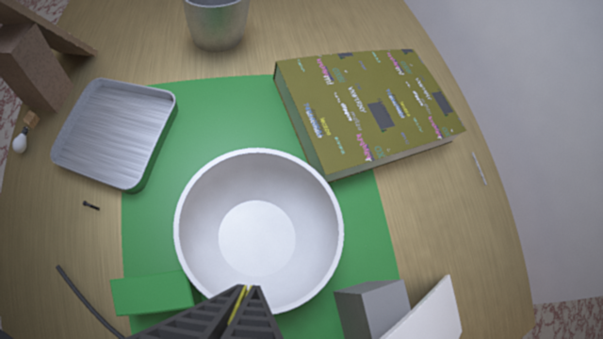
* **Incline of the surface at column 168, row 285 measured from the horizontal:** 0°
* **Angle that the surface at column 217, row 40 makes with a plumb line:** 8°
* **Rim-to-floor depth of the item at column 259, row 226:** 6 cm
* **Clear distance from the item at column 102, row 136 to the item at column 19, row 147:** 7 cm
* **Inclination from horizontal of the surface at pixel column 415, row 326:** 36°
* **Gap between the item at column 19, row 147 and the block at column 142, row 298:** 24 cm
